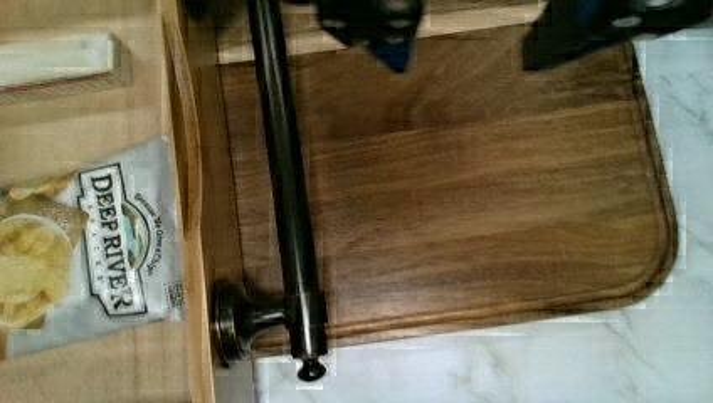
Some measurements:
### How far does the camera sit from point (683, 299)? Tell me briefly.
It's about 37.2 cm away.

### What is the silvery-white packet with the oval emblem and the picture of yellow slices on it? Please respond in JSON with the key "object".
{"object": "bag of potato chips"}

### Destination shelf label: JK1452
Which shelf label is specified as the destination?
The specified destination shelf label is JK1452.

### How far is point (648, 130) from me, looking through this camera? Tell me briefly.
Roughly 38.7 cm from the viewpoint.

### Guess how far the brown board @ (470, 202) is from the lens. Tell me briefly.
Depth: 38.1 cm.

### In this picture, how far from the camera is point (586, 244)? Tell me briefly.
Maybe 37.2 cm.

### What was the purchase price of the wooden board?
The purchase price of the wooden board cannot be determined from the photo.

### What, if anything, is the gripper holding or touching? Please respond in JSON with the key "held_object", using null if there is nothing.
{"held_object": null}

